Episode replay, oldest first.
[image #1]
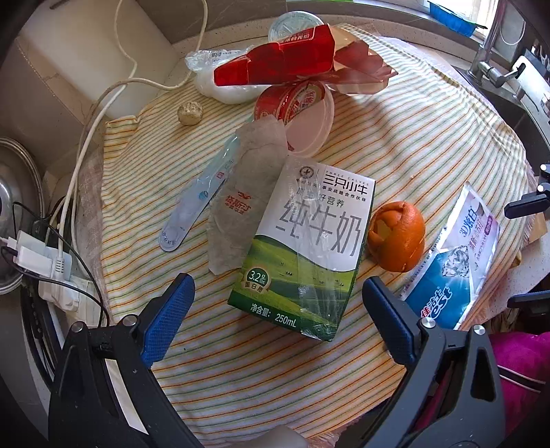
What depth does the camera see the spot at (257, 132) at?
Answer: 15.2cm.
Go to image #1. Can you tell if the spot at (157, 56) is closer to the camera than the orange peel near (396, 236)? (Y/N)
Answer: N.
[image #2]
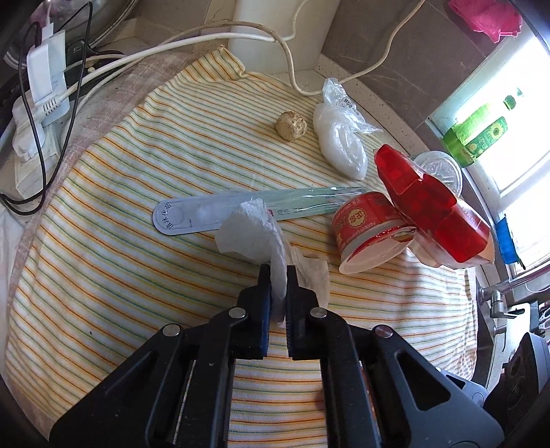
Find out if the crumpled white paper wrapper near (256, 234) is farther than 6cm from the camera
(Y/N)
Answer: Y.
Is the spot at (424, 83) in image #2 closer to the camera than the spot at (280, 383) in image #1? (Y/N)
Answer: N.
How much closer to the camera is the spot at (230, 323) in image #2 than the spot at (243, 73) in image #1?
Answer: 3.8cm.
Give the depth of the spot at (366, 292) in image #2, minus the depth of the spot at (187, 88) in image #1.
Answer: -9.8cm.
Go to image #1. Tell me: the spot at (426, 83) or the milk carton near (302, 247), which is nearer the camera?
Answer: The milk carton near (302, 247).
